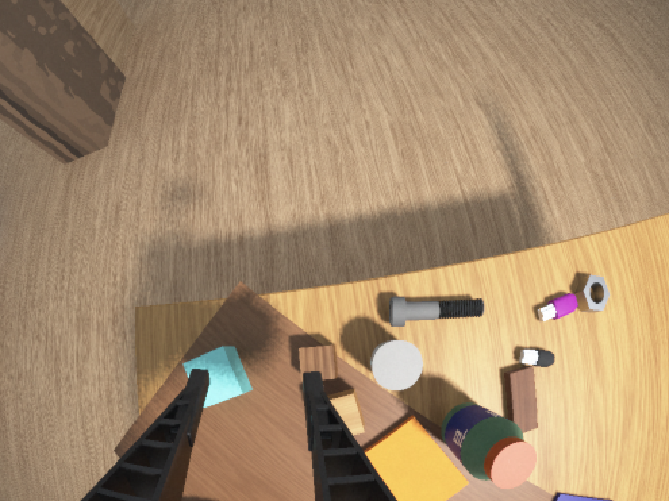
Q1. Tell me the distance from the viewpoint to the tile at x=415, y=469.
A1. 0.228 m

Q2. Tell me the distance from the viewpoint to the bottle at x=488, y=444.
A2. 0.162 m

Q3. Tell me the distance from the viewpoint to the cube at x=319, y=361.
A3. 0.245 m

Q4. Tell me the distance from the viewpoint to pixel x=25, y=29.
A4. 0.595 m

Q5. Tell me the distance from the viewpoint to the bolt at x=431, y=309.
A5. 0.255 m

